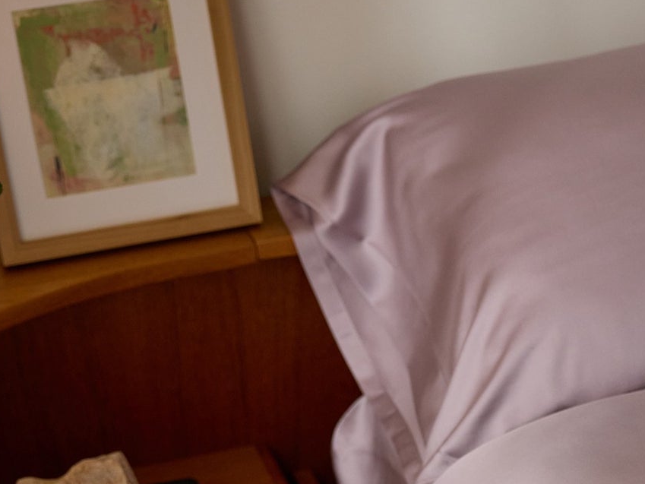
The framed artwork is how far from the camera?
A: 4.03 m
B: 2.44 m
C: 1.47 m

B

Tell me if pixel (558, 323) is farther away than pixel (195, 400).
A: Yes
B: No

B

From this vantage point, how far off is the green and pink painting?
A: 1.44 m
B: 2.44 m

B

I'd like the distance from the camera to pixel (2, 266).
A: 2.45 m
B: 1.00 m
C: 1.57 m

A

